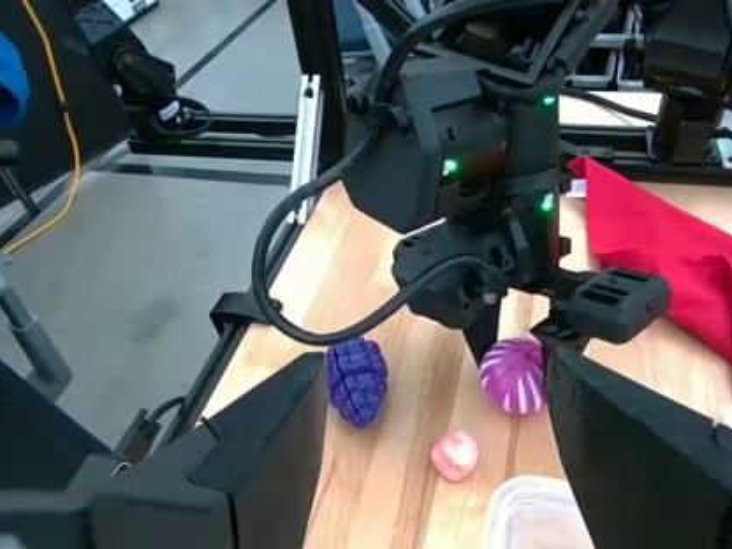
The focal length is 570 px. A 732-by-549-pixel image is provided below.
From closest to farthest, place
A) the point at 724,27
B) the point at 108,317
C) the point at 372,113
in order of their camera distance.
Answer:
1. the point at 372,113
2. the point at 724,27
3. the point at 108,317

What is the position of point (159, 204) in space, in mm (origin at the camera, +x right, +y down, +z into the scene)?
(-764, -257, 2116)

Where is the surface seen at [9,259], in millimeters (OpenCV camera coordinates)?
(-1235, -52, 1986)

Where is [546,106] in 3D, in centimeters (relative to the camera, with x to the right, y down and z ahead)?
(9.6, -8.9, 29.9)

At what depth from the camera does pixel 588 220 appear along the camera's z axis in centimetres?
52.2

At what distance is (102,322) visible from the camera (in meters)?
1.702

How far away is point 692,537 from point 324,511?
331 millimetres

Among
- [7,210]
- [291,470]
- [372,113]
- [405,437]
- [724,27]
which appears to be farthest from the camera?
[7,210]

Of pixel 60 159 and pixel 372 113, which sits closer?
pixel 372 113

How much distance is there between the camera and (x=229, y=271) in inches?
70.50

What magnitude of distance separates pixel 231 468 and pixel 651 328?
0.439m

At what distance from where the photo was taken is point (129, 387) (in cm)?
150.7

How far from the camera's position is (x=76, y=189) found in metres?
2.272

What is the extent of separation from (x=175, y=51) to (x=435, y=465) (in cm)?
331.5

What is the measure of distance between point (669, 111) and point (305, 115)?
354mm

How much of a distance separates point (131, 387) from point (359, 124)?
56.08 inches

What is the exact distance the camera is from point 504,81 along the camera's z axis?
266 mm

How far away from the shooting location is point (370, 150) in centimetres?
26.9

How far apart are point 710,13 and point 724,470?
0.506 m

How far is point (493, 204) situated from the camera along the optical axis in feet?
1.037

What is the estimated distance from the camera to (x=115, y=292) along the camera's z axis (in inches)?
70.64

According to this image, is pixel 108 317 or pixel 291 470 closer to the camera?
pixel 291 470

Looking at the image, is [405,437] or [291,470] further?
[405,437]
